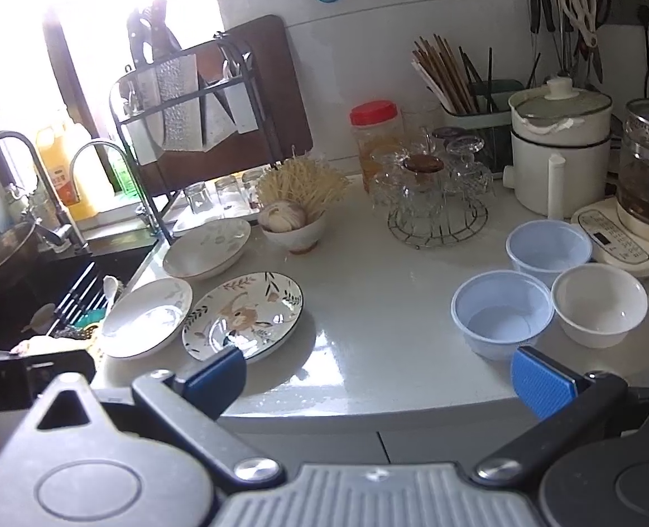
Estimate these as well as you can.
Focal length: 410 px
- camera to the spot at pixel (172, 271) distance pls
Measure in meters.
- ~0.732 m.
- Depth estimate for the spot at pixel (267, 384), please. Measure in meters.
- ~0.496 m.
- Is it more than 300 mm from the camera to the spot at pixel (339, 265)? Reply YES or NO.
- YES.
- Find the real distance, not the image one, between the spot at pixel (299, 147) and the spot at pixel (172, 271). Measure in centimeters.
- ~34.7 cm.
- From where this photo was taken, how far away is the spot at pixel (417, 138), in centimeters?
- ~66.4 cm.
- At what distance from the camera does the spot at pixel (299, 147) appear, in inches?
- ~31.8 in.
